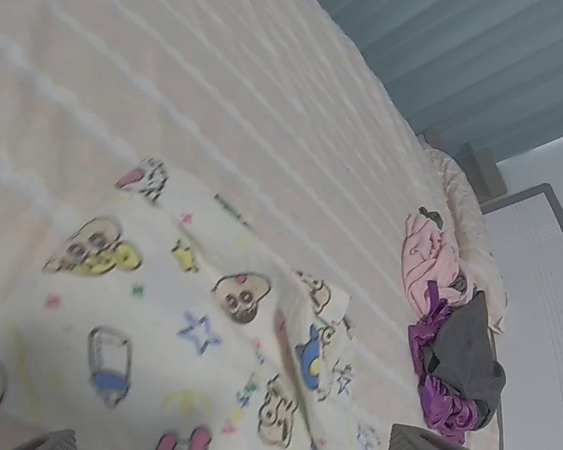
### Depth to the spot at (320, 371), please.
9 inches.

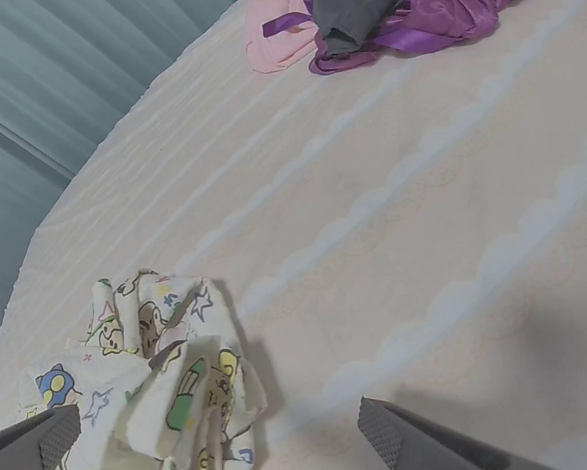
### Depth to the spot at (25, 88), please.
38 inches.

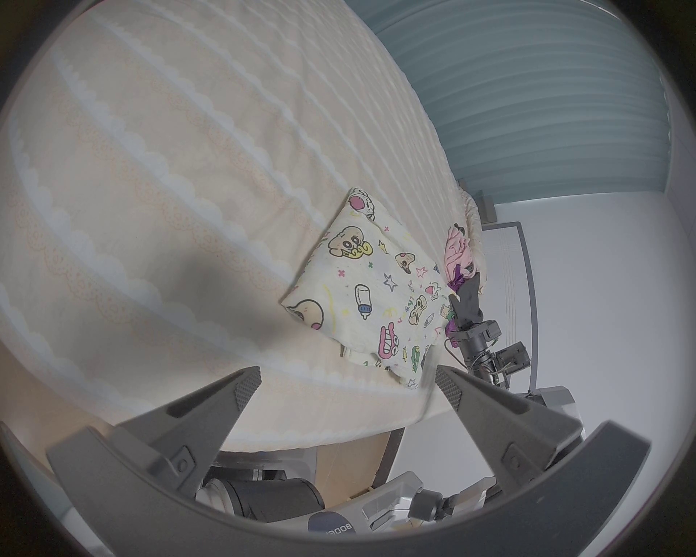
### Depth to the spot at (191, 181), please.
4 inches.

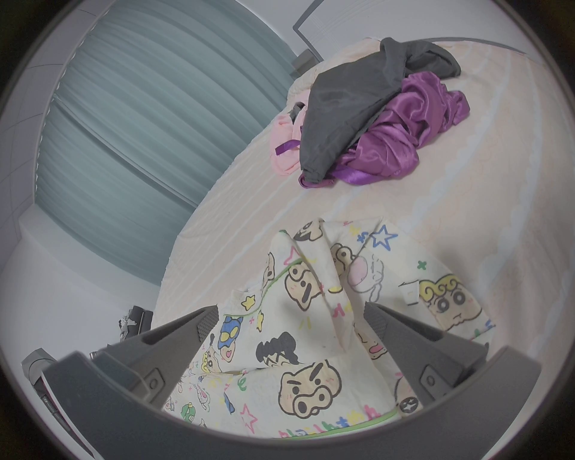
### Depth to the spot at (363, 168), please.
6 inches.

